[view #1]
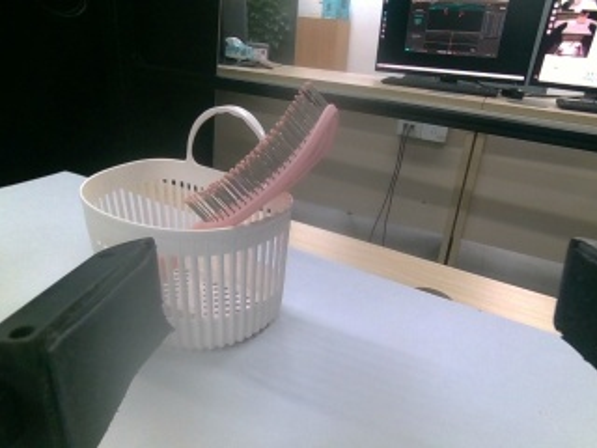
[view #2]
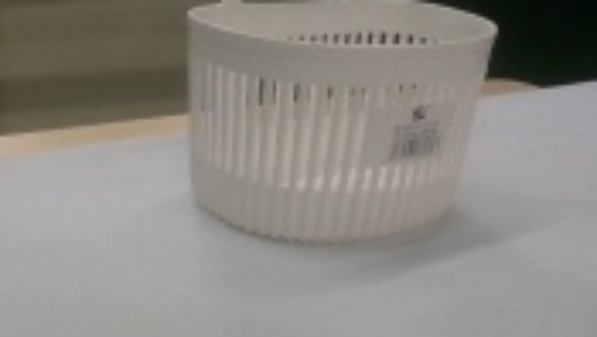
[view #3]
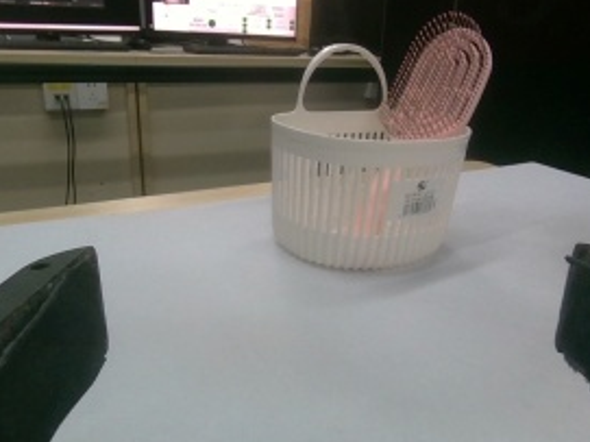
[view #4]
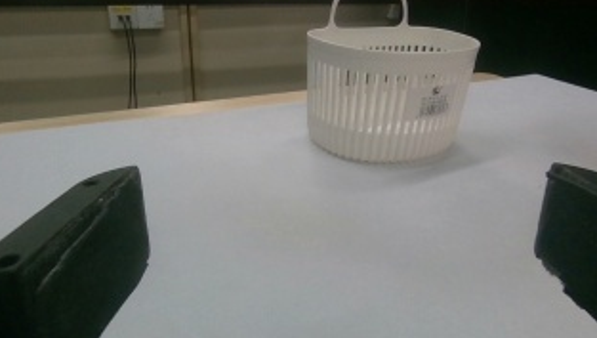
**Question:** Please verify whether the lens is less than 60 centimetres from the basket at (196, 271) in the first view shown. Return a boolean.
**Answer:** true

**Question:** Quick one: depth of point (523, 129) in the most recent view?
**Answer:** 45.4 centimetres

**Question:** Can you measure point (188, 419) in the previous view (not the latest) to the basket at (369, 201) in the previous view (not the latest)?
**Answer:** 18.5 centimetres

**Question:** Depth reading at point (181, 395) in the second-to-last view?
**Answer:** 22.5 centimetres

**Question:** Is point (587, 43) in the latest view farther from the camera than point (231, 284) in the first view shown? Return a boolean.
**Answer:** true

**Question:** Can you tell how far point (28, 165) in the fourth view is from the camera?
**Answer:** 33.9 centimetres

